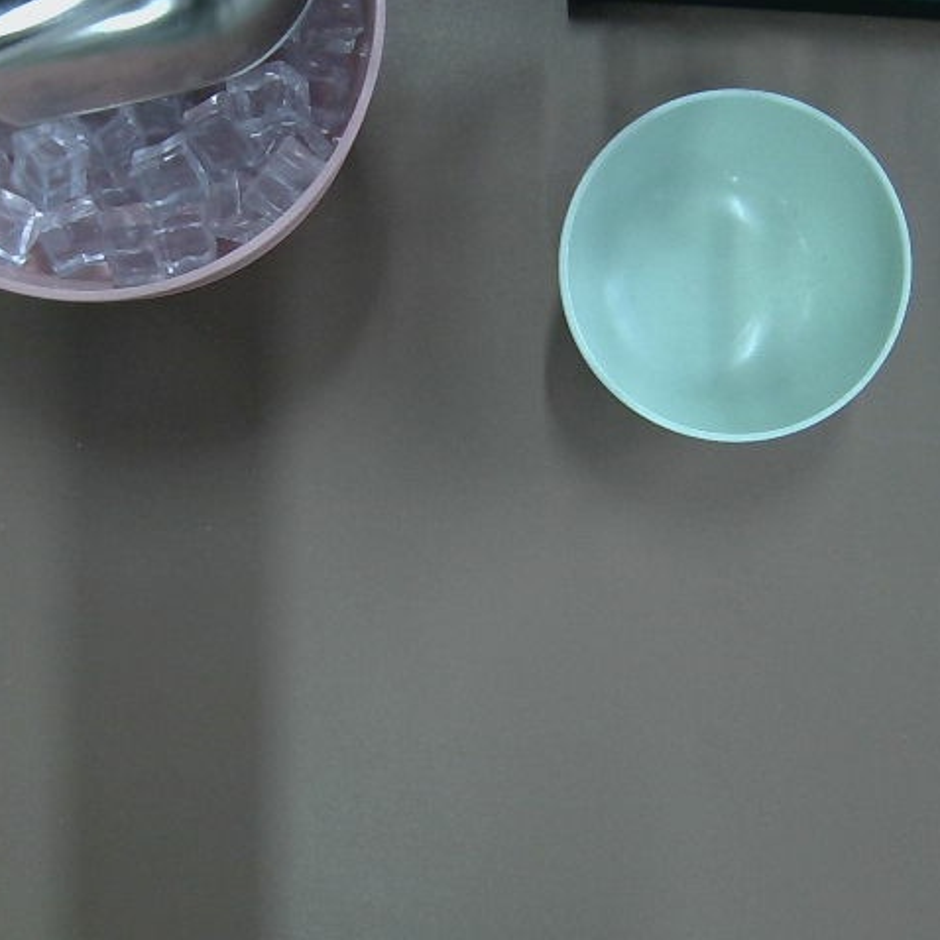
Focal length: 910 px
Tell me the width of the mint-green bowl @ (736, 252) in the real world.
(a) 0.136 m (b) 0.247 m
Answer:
(a) 0.136 m
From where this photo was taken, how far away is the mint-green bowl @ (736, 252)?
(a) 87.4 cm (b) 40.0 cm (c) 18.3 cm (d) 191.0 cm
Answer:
(b) 40.0 cm
